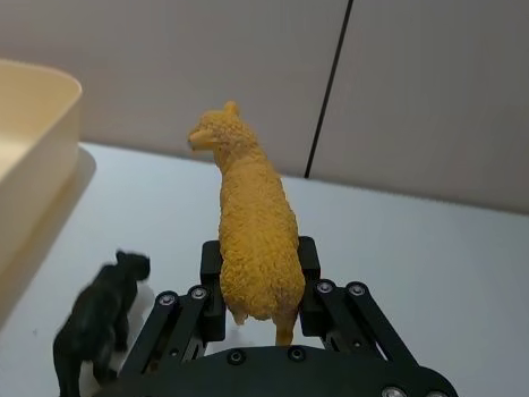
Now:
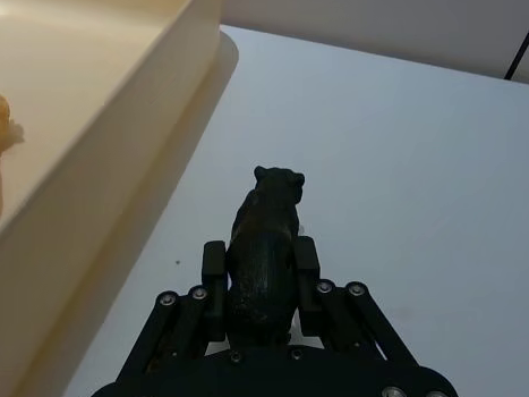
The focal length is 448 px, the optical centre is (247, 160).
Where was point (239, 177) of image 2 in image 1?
[92, 261]
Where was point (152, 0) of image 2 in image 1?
[20, 123]
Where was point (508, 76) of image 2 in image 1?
[306, 175]
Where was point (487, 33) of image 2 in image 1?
[286, 145]
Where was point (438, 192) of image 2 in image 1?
hidden
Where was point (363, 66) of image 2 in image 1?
[197, 171]
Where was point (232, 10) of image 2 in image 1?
[92, 130]
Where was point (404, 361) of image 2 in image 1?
on the gripper
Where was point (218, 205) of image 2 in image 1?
[73, 283]
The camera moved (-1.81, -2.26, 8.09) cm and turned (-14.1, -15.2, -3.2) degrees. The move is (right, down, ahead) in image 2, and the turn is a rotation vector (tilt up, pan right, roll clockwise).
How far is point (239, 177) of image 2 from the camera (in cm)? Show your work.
Match in image 1: (92, 261)
Lens distortion: small
Without the rotation = (92, 261) rotated by (14.1, 15.2, 3.2) degrees = (217, 141)
Parallax in y = 141 - 177 = -36 px
Pixels from centre = 141 - 160 = -19 px
Depth = (focal length * move down - pixels from centre * move ahead) / parallax = (448 * (-2.26) - (-19) * 8.09) / (-36) = (-1012.48 - (-153.71)) / (-36) = -858.77 / (-36) = 23.9 cm
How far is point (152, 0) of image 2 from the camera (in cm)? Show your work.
Match in image 1: (20, 123)
Lens distortion: small
Without the rotation = (20, 123) rotated by (14.1, 15.2, 3.2) degrees = (152, 6)
Parallax in y = 6 - 0 = 6 px, too small to triangulate
Estimated depth: about 33.5 cm
